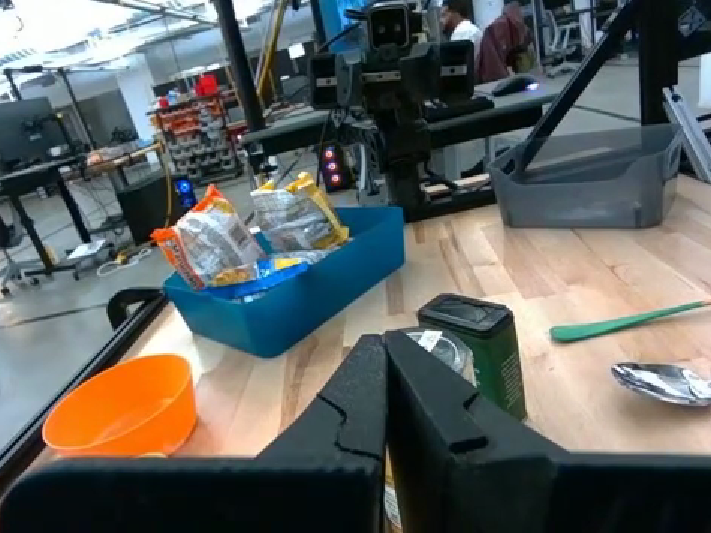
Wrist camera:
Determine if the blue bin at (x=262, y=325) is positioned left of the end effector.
Yes.

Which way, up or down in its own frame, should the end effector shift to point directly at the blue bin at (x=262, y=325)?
Down.

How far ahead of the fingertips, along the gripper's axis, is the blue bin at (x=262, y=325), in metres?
About 0.323 m.

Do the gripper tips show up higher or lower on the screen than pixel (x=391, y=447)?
Higher.

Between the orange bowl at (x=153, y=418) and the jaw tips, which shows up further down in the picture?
The orange bowl at (x=153, y=418).

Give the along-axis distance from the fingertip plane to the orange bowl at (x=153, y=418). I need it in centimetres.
About 20.1 cm.

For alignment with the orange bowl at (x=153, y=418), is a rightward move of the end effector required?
No.

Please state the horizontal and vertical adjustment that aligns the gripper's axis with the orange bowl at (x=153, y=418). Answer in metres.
0.145 m to the left, 0.171 m down.

